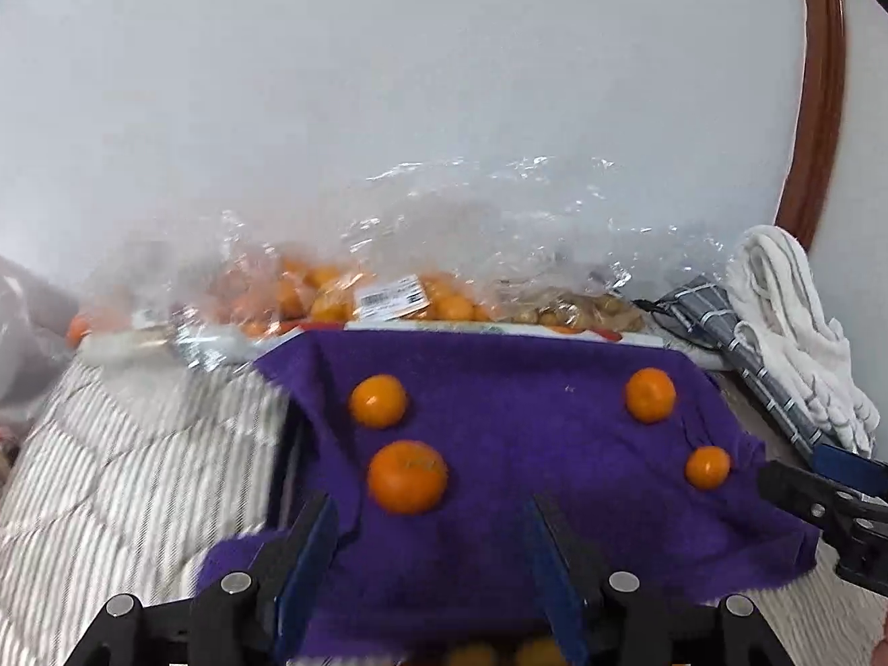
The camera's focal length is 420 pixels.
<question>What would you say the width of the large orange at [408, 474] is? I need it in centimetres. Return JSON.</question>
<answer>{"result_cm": 4.2}</answer>
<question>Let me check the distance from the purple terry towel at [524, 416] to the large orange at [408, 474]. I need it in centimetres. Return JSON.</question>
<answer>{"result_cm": 11.6}</answer>
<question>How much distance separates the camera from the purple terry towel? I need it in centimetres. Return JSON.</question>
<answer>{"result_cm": 28.9}</answer>
